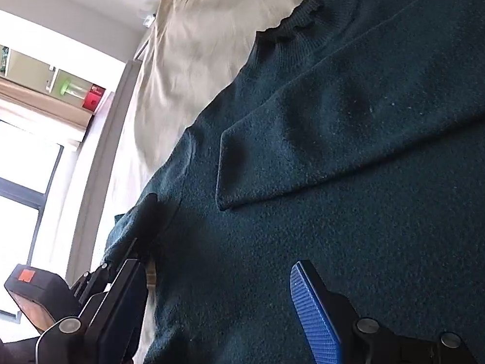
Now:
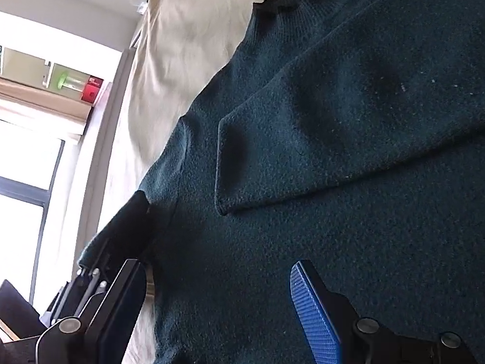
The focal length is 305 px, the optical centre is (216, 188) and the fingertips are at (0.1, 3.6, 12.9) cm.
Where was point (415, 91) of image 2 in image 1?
[379, 112]
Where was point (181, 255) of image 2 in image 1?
[182, 246]
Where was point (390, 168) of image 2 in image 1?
[356, 170]
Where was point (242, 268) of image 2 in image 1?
[236, 253]
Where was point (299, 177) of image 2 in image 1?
[286, 178]
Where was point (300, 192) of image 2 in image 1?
[287, 190]
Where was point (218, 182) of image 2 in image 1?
[219, 183]
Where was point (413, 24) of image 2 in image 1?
[383, 58]
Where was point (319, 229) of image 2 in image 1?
[300, 218]
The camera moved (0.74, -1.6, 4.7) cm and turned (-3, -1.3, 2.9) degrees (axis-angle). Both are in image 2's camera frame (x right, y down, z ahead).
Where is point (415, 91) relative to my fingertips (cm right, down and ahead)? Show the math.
Same point in image 1: (379, 112)
Lens distortion: too large to triangulate
Estimated depth: about 13.1 cm
Right of the camera: about 10.6 cm
Down from the camera: about -5.1 cm
From the fingertips = (right, down, depth) - fingertips = (10.6, -5.1, 13.1) - (0.1, 3.6, 12.9) = (10.5, -8.7, 0.2) cm
Between the fingers? no
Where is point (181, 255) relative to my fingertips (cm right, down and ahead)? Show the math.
Same point in image 1: (182, 246)
Lens distortion: small
Corrected for the turn = (182, 246) rotated by (3, 1.3, -2.9) degrees = (192, 231)
Parallax in y = 231 - 255 = -24 px
Pixels from centre = 231 - 188 = 43 px
Depth = (focal length * move down - pixels from centre * move ahead) / parallax = (305 * (-1.6) - 43 * 4.7) / (-24) = (-488 - 202.1) / (-24) = -690.1 / (-24) = 28.8 cm
Right of the camera: about -3.4 cm
Down from the camera: about 6.5 cm
From the fingertips = (right, down, depth) - fingertips = (-3.4, 6.5, 28.8) - (0.1, 3.6, 12.9) = (-3.5, 2.9, 15.9) cm
Between the fingers? no
